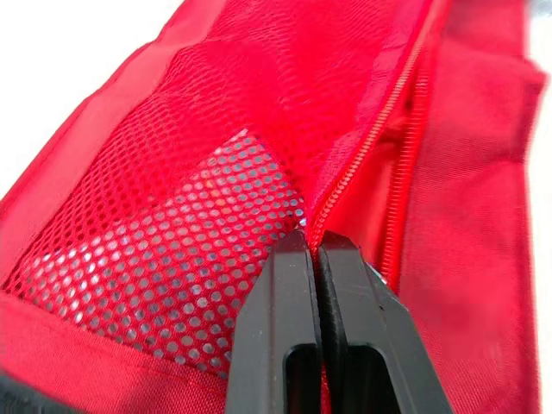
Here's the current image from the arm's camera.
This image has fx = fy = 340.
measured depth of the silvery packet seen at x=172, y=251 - 10 cm
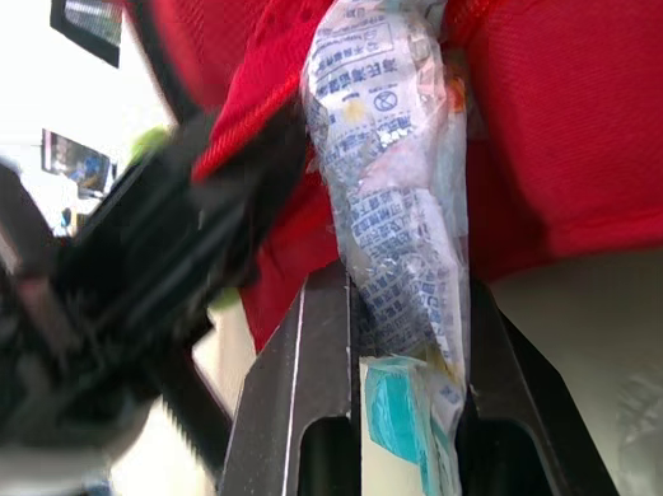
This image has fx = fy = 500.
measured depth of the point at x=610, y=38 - 7 cm
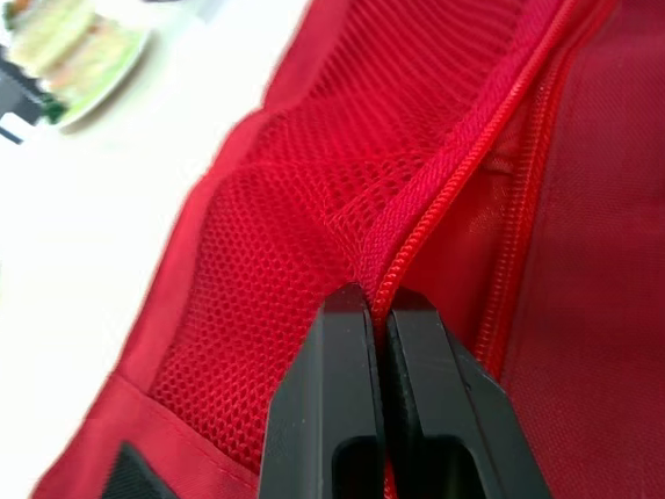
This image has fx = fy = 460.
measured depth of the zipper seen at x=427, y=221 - 8 cm
